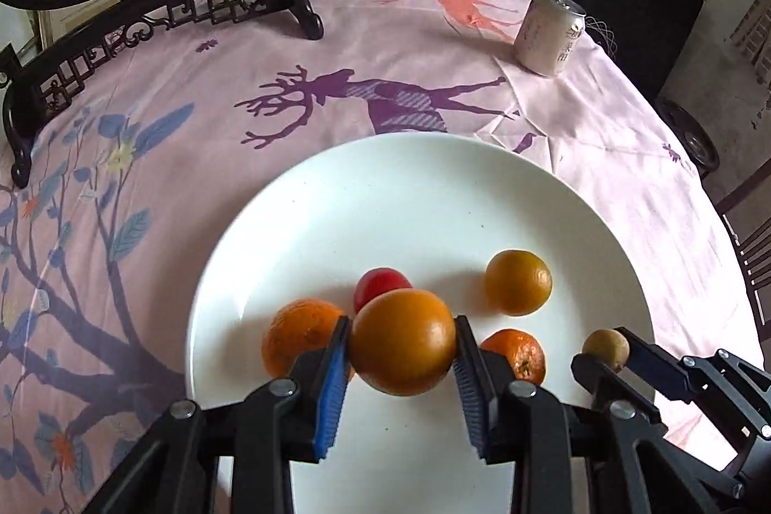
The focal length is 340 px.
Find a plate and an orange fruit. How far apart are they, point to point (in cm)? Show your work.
Plate: at (402, 511), depth ≈ 12.7 cm
Orange fruit: at (402, 341), depth ≈ 10.0 cm
Difference in the image plane ≈ 10.4 cm
Depth difference = 12.7 − 10.0 = 2.7 cm
Straight-line distance = √(difference in the image plane² + depth difference²) = √(10.4² + 2.7²) = 10.7 cm
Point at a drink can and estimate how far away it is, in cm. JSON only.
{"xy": [552, 27], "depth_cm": 27.2}
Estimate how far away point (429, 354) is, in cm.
10.0
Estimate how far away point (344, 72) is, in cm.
27.6
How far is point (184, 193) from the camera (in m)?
0.20
